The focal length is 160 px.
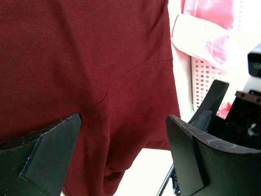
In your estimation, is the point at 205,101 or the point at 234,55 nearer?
the point at 205,101

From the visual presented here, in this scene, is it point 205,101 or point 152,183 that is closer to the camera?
point 205,101

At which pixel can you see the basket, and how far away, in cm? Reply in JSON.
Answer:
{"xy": [202, 73], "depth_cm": 35.5}

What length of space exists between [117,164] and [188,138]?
116 millimetres

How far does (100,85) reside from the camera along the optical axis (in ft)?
0.538

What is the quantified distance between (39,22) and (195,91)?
0.365m

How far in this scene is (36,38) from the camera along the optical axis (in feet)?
0.372

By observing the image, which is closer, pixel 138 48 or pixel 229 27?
pixel 138 48

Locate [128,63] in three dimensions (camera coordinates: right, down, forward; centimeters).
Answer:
(0.1, -4.3, 19.3)

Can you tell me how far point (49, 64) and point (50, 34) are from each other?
2.3 cm

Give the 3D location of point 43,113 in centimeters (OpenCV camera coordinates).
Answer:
(-6.6, 1.1, 12.5)

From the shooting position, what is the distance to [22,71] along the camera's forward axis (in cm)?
11.0

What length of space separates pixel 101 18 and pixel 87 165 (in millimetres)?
145

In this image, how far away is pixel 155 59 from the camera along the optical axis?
0.227m

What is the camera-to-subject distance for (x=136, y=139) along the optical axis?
203 millimetres

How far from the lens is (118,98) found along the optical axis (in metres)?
0.187

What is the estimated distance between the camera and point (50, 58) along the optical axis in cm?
12.3

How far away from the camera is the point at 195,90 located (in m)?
0.390
